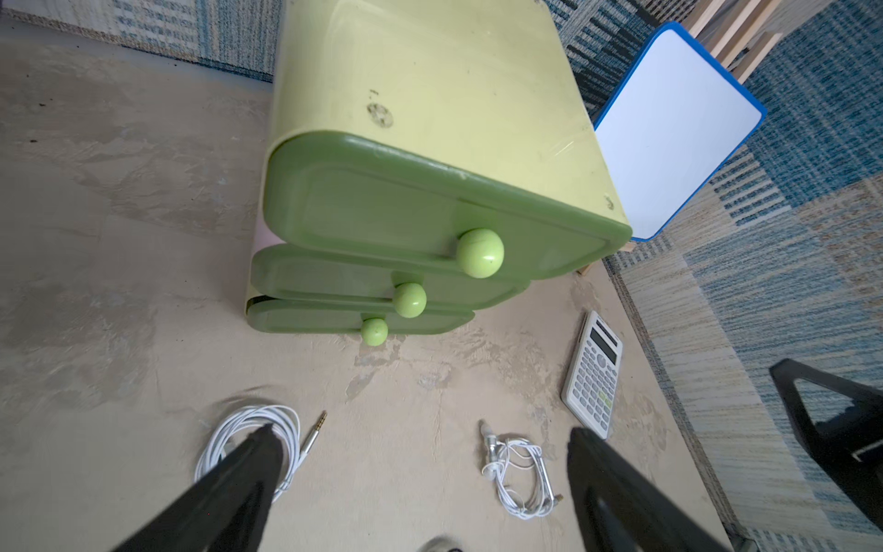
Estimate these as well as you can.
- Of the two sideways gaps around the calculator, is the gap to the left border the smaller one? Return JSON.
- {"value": "no"}
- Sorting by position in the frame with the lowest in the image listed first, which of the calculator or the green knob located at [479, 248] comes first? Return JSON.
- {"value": "the calculator"}
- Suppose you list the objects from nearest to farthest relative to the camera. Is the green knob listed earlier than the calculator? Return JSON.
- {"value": "yes"}
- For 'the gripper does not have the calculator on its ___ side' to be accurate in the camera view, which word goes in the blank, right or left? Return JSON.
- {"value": "left"}
